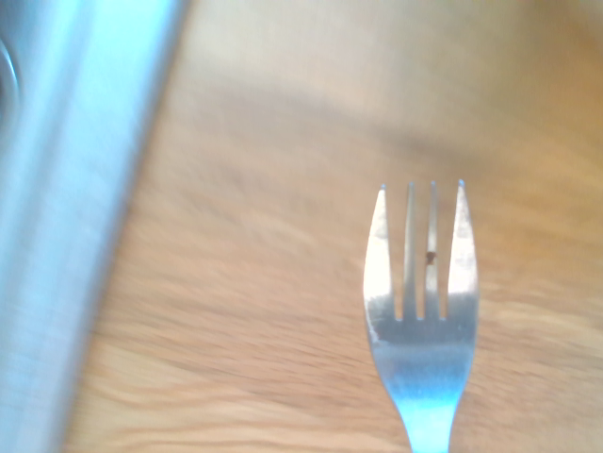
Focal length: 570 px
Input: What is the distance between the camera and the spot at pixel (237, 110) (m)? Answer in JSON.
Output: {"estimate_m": 0.208}
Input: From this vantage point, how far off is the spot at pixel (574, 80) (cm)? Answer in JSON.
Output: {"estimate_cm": 21.0}
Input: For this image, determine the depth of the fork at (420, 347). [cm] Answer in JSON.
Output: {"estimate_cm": 21.7}
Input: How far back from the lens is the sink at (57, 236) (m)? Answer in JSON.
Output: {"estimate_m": 0.206}
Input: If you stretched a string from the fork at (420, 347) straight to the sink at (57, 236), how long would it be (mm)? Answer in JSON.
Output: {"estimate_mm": 140}
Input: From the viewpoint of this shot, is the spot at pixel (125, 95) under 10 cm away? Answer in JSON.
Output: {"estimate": false}
